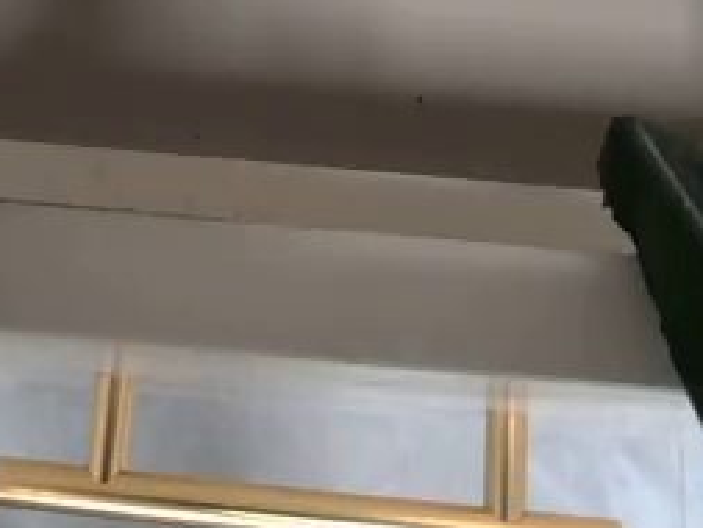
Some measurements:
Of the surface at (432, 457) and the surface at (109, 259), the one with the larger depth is the surface at (432, 457).
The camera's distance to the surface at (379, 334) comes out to 15.0 centimetres.
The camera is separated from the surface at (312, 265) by 15.1 centimetres.
